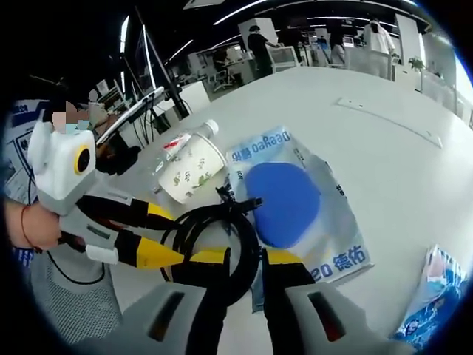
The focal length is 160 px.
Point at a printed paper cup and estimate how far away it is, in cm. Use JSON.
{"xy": [199, 160], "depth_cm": 18.1}
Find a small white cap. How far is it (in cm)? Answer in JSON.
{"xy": [211, 123], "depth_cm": 28.4}
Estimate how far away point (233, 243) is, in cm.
14.7
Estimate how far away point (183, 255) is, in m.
0.136
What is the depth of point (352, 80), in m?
0.401
